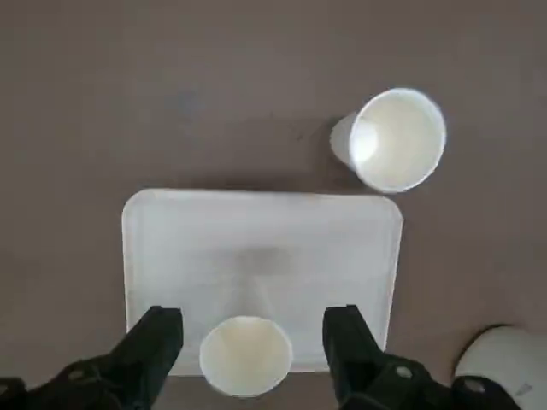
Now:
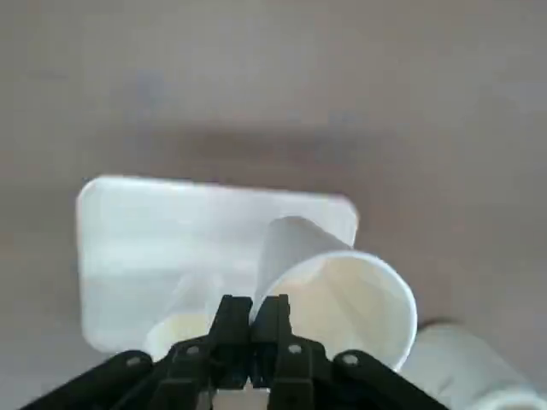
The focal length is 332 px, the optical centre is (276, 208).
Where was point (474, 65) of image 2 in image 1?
[504, 55]
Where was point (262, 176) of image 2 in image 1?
[302, 180]
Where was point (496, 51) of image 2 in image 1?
[524, 40]
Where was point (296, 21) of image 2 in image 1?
[326, 27]
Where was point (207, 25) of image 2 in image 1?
[242, 37]
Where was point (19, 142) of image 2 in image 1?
[65, 161]
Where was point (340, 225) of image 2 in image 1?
[384, 226]
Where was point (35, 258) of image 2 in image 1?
[78, 278]
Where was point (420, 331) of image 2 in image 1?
[477, 338]
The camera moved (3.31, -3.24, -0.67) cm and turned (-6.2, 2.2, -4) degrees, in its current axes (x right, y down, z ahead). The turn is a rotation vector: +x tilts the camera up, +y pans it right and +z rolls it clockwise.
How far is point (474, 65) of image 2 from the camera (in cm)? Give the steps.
Same point in image 1: (504, 55)
Lens distortion: small
Without the rotation = (504, 55) rotated by (6.2, -2.2, 4) degrees = (509, 31)
Shift in x = 509 - 474 = 35 px
Pixels from centre = 509 - 276 = 233 px
Depth = (focal length * move right - pixels from centre * move ahead) / shift = (332 * 3.31 - 233 * (-0.67)) / 35 = (1098.92 - (-156.11)) / 35 = 1255.03 / 35 = 35.9 cm
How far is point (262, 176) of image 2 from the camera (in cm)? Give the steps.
Same point in image 1: (302, 180)
Lens distortion: small
Without the rotation = (302, 180) rotated by (6.2, -2.2, 4) degrees = (293, 145)
Shift in x = 293 - 262 = 31 px
Pixels from centre = 293 - 276 = 17 px
Depth = (focal length * move right - pixels from centre * move ahead) / shift = (332 * 3.31 - 17 * (-0.67)) / 31 = (1098.92 - (-11.39)) / 31 = 1110.31 / 31 = 35.8 cm
